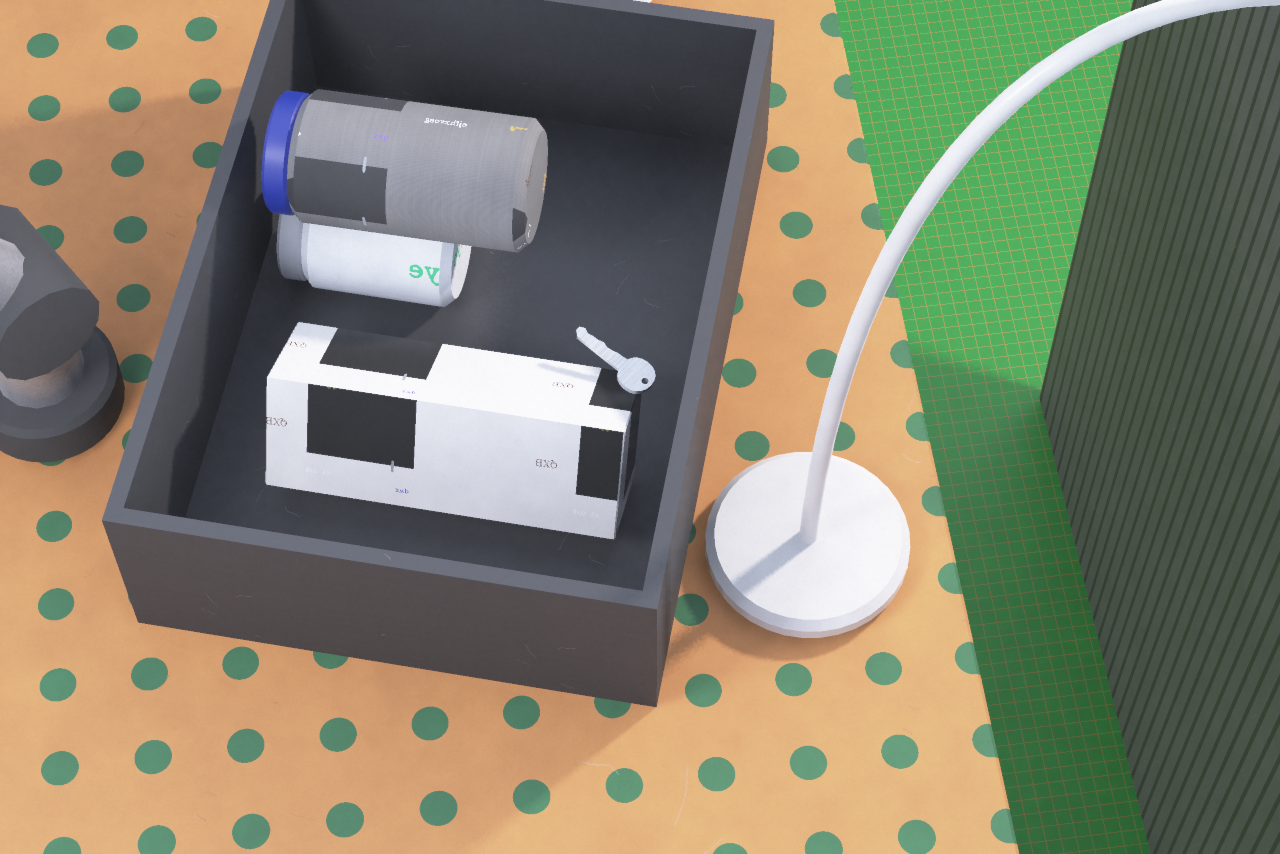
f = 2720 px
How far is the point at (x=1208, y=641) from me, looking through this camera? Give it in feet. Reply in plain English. Judging by eye, the point at (x=1208, y=641) is 7.2 ft from the camera.
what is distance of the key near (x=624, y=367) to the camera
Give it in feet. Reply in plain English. From the lens, the key near (x=624, y=367) is about 5.0 ft away.
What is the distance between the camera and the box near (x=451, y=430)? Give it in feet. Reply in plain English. The picture puts the box near (x=451, y=430) at a depth of 5.0 ft.
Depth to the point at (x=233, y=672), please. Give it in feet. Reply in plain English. The picture puts the point at (x=233, y=672) at a depth of 5.0 ft.
